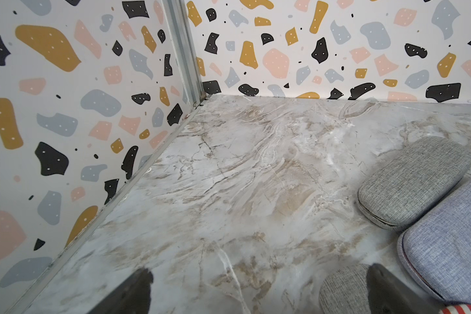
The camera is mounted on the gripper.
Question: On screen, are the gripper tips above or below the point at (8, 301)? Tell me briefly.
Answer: The gripper tips appear above the point at (8, 301) in the photo.

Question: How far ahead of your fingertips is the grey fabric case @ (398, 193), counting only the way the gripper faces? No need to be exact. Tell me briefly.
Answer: About 111 mm, forward only.

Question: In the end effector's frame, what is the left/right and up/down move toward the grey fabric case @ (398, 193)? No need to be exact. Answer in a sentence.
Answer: Move 138 mm right and 40 mm down.

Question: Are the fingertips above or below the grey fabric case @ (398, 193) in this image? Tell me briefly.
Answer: The fingertips appear below the grey fabric case @ (398, 193) in the image.

